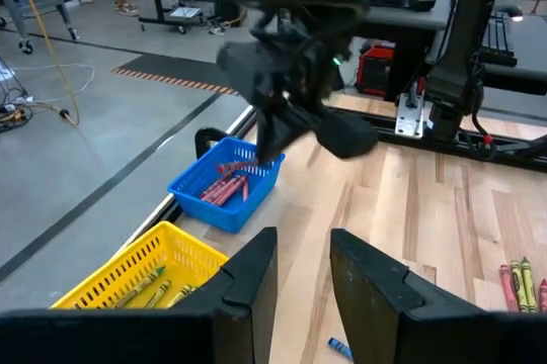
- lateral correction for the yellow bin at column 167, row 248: left
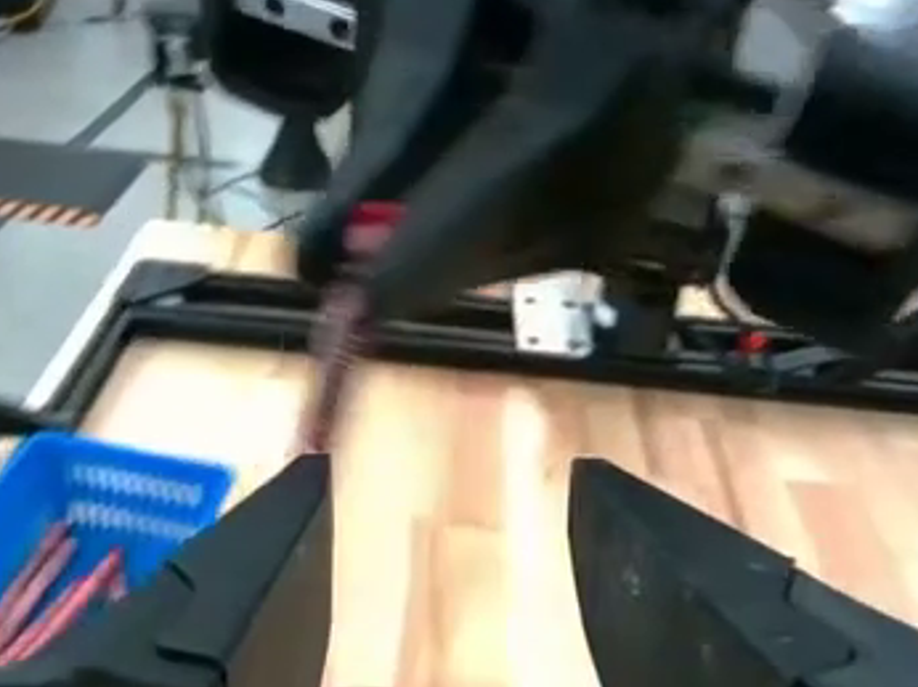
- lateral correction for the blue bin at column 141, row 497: left
